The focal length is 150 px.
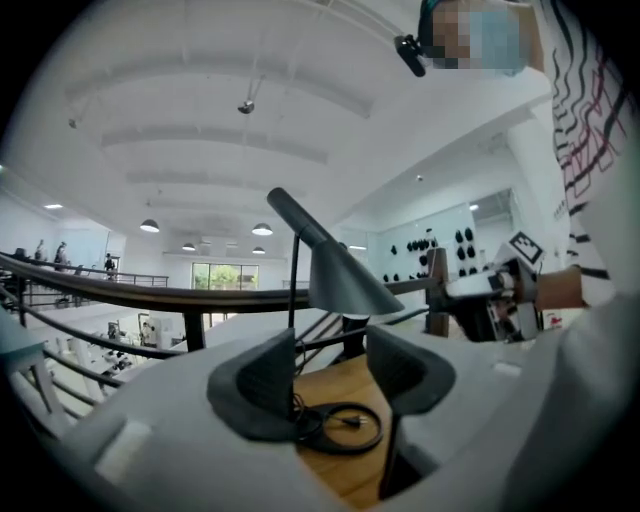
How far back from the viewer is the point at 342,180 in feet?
9.526

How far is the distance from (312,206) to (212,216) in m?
3.762

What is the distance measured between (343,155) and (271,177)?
6.633ft

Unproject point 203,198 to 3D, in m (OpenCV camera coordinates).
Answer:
(-3.833, -1.755, 3.772)

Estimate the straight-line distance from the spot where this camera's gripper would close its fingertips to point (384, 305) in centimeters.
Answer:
13.7

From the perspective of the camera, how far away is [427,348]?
0.062 metres

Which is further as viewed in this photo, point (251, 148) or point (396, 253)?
point (396, 253)

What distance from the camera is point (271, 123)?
2.237m

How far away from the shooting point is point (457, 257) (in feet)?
8.528

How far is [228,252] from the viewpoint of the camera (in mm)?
6063

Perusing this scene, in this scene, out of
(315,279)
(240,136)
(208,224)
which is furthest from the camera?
(208,224)

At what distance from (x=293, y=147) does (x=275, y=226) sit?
11.884 ft

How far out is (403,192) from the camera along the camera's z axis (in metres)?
3.403

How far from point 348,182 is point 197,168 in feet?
12.346

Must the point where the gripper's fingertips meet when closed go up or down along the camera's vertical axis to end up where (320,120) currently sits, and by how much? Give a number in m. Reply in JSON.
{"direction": "up", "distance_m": 2.592}

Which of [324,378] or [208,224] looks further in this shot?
[208,224]

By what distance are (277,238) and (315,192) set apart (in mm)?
3489

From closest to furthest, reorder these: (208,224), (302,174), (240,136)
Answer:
(240,136) → (302,174) → (208,224)

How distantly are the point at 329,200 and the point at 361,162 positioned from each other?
1.194m

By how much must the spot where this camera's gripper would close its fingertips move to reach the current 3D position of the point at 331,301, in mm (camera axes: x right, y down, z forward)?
(0, 18, 114)

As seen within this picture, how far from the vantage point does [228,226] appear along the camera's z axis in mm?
5420

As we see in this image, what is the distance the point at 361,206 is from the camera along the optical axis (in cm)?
271.4

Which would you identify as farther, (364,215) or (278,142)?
(364,215)

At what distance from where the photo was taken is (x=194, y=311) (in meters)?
0.383

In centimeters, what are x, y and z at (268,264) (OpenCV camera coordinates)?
(-283.8, 48.4, 709.1)

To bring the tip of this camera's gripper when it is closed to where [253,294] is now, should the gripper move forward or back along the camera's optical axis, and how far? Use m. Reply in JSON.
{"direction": "forward", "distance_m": 0.355}

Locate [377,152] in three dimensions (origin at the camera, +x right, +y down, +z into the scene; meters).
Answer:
(0.798, -1.605, 2.032)
